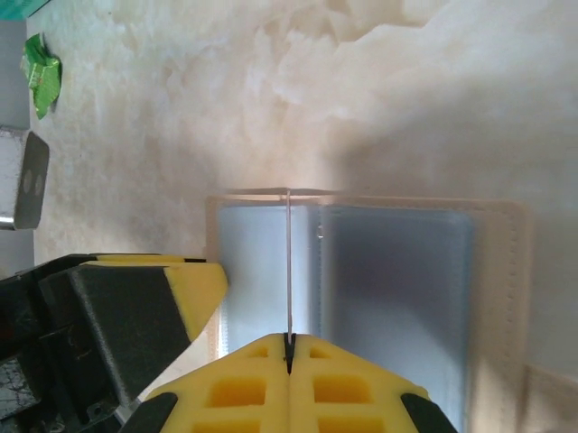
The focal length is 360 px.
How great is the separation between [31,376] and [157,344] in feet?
0.142

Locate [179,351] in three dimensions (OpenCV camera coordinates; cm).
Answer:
(-4.7, 5.6, 15.2)

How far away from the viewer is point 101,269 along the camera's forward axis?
0.140 metres

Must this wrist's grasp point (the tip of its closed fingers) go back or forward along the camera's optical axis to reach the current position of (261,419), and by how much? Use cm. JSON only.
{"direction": "back", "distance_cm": 3.6}

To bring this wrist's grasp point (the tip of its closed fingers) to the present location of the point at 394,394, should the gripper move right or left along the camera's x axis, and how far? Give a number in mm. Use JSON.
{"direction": "right", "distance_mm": 18}

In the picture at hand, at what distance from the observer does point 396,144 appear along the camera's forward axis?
12.9cm

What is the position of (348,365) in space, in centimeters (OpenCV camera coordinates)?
(1.2, 3.0, 7.3)

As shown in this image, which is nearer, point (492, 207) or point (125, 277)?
point (492, 207)

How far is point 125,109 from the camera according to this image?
0.276 m

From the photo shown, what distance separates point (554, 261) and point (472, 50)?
6.7 cm

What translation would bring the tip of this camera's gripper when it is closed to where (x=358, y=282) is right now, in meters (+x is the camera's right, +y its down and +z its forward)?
(0.027, -0.010, 0.049)

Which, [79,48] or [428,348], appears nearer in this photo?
[428,348]

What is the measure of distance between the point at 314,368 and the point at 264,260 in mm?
109

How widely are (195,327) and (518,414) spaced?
12.3 centimetres

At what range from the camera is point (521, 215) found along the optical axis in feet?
0.341

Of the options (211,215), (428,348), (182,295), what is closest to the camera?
(428,348)

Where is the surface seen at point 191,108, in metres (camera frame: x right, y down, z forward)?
(-0.060, -0.068, 0.215)

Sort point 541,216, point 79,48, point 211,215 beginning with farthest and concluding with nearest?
point 79,48, point 211,215, point 541,216

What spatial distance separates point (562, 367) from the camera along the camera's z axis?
100mm

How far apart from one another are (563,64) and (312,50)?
0.090 metres

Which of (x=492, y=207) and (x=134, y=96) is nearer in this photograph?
(x=492, y=207)

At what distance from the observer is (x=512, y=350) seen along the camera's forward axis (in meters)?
0.108

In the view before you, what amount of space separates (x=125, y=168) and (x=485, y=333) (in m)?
0.269

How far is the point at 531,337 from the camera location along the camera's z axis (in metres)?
0.104

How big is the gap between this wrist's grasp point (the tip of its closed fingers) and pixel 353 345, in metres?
0.060

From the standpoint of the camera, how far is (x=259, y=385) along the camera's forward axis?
7.0cm

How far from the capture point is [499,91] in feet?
0.345
